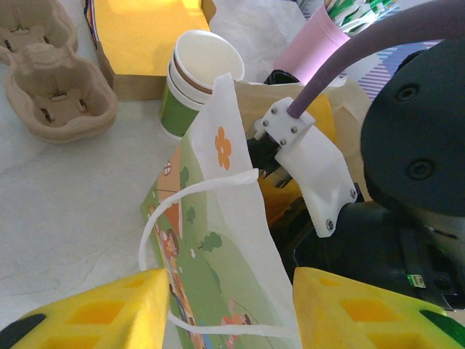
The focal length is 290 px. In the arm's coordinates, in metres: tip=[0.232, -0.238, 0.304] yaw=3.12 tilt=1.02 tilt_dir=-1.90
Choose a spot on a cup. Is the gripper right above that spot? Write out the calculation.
Cup: at (202, 57)
Where the gripper would land: (117, 314)
Error right in the image ≈ 0.030 m
Error up in the image ≈ 0.267 m
Image right, in the arm's axes = (cos(yaw), sin(yaw)) = (cos(3.12), sin(3.12)) = (-1.000, 0.022)
Image up, in the arm's axes = (-sin(yaw), cos(yaw)) = (-0.022, -1.000)
Move = error right * image right + error up * image up = 0.030 * (-1.000, 0.022) + 0.267 * (-0.022, -1.000) = (-0.036, -0.266) m
Target = tip + move = (0.232, -0.238) + (-0.036, -0.266) = (0.196, -0.504) m
Distance to move = sqrt((-0.036)^2 + (-0.266)^2) = 0.268 m
Lined up (within 0.02 m)? 0.268 >= 0.02, so no
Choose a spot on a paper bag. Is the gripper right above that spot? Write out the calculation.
Paper bag: at (191, 229)
Where the gripper would land: (117, 314)
Error right in the image ≈ 0.026 m
Error up in the image ≈ 0.056 m
Image right, in the arm's axes = (cos(yaw), sin(yaw)) = (cos(3.12), sin(3.12)) = (-1.000, 0.022)
Image up, in the arm's axes = (-sin(yaw), cos(yaw)) = (-0.022, -1.000)
Move = error right * image right + error up * image up = 0.026 * (-1.000, 0.022) + 0.056 * (-0.022, -1.000) = (-0.027, -0.055) m
Target = tip + move = (0.232, -0.238) + (-0.027, -0.055) = (0.205, -0.293) m
Distance to move = sqrt((-0.027)^2 + (-0.055)^2) = 0.061 m
Lined up (within 0.02 m)? 0.061 >= 0.02, so no
